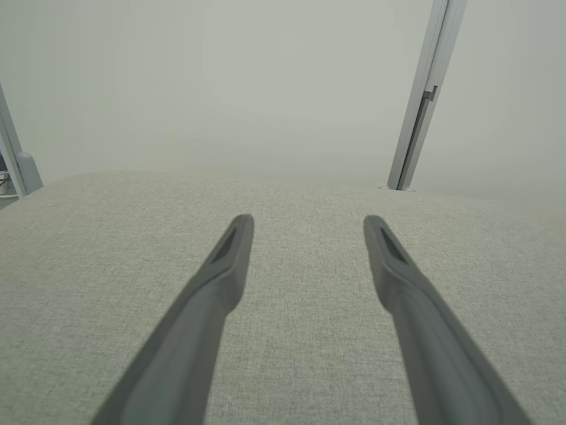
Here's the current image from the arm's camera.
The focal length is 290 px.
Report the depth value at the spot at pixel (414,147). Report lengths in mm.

702

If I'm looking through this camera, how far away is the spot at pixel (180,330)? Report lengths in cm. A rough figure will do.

7

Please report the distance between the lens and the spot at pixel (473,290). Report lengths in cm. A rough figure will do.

25

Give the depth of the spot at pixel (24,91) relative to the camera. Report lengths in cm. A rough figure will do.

75

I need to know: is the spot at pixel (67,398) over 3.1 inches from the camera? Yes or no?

yes

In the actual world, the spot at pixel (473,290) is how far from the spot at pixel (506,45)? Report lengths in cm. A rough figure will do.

62

